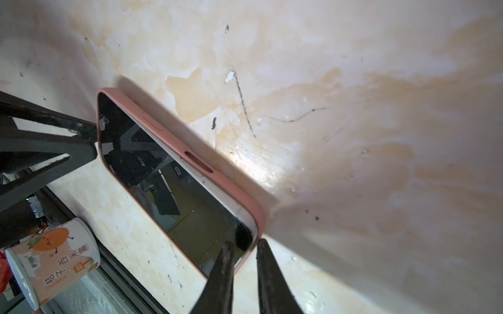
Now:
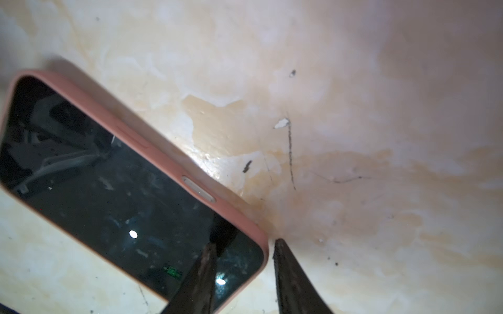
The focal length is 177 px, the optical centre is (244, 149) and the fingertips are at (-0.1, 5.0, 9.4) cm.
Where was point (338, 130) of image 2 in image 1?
[277, 66]
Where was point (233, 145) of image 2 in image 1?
[201, 108]
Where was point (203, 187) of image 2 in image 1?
[191, 151]
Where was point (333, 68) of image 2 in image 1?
[256, 10]
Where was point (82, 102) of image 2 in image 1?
[124, 103]
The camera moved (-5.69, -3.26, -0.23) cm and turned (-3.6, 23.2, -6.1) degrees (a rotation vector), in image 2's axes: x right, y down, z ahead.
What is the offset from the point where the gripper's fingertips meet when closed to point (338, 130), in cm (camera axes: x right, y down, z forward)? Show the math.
Same point in image 1: (277, 66)
Lens distortion: small
With the camera's turn undone = (277, 66) rotated by (3.6, -23.2, 6.1) degrees = (214, 52)
Disparity in x = 214 - 338 = -124 px
Pixels from centre = 214 - 244 = -30 px
Depth = (focal length * move right - pixels from centre * move ahead) / disparity = (177 * (-5.69) - (-30) * (-0.23)) / (-124) = (-1007.13 - 6.9) / (-124) = -1014.03 / (-124) = 8.2 cm
Right of the camera = (x - centre x) * depth / focal length = (338 - 244) * 8.2 / 177 = 4.4 cm
Down from the camera = (y - centre y) * depth / focal length = (130 - 149) * 8.2 / 177 = -0.9 cm
From the fingertips = (right, down, depth) - fingertips = (4.4, -0.9, 8.2) - (-0.1, 5.0, 9.4) = (4.5, -5.9, -1.2) cm
Between the fingers? no
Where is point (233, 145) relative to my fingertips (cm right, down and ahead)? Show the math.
Same point in image 1: (201, 108)
Lens distortion: small
With the camera's turn undone = (201, 108) rotated by (3.6, -23.2, 6.1) degrees = (117, 76)
Disparity in x = 117 - 233 = -116 px
Pixels from centre = 117 - 244 = -127 px
Depth = (focal length * move right - pixels from centre * move ahead) / disparity = (177 * (-5.69) - (-127) * (-0.23)) / (-116) = (-1007.13 - 29.21) / (-116) = -1036.34 / (-116) = 8.9 cm
Right of the camera = (x - centre x) * depth / focal length = (233 - 244) * 8.9 / 177 = -0.6 cm
Down from the camera = (y - centre y) * depth / focal length = (145 - 149) * 8.9 / 177 = -0.2 cm
From the fingertips = (right, down, depth) - fingertips = (-0.6, -0.2, 8.9) - (-0.1, 5.0, 9.4) = (-0.5, -5.2, -0.5) cm
Between the fingers? no
